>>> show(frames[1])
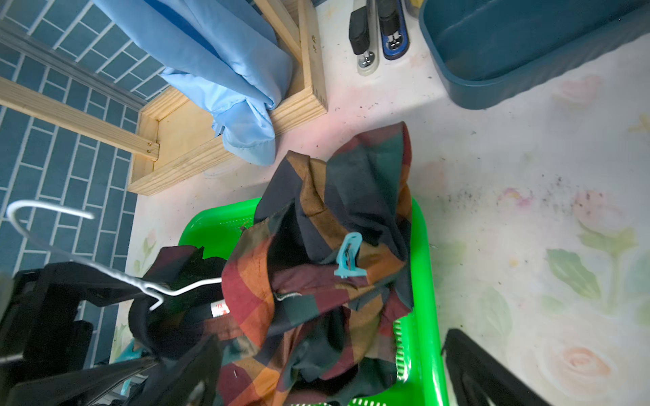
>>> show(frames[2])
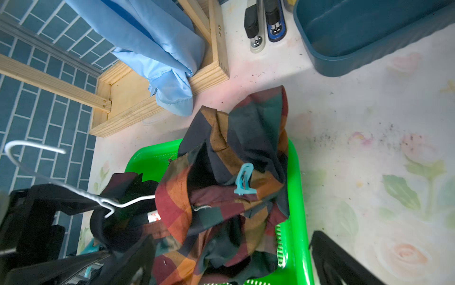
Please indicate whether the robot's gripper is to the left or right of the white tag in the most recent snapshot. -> right
